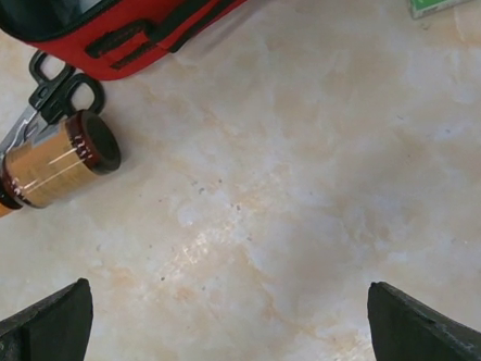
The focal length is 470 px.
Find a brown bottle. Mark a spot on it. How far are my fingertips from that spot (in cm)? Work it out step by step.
Where the fingertips would meet: pixel (228, 292), depth ~ 14.9 cm
Brown bottle: pixel (70, 153), depth ~ 29.4 cm
Ahead = object depth - fingertip depth = 29.4 - 14.9 = 14.5 cm
Right of the fingertips ~ -10.4 cm
Down from the fingertips ~ -6.6 cm
Total distance = sqrt(ahead**2 + right**2 + down**2) = sqrt(14.5**2 + (-10.4)**2 + (-6.6)**2) = 19.0 cm
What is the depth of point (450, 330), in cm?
10.3
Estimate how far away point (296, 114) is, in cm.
30.6
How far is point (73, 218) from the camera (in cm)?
34.5
